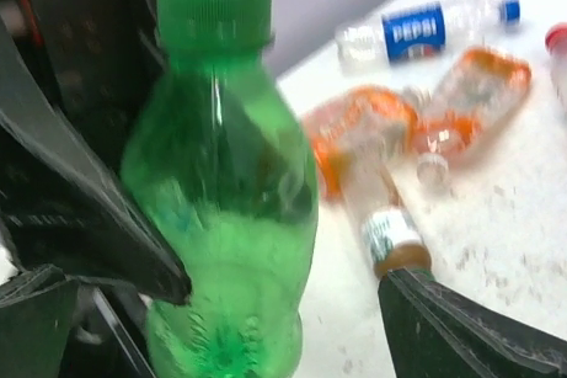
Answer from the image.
> Approach-axis distance from fingertips to the bottle seen at (215, 168), please.
(A) 4 cm
(B) 2 cm
B
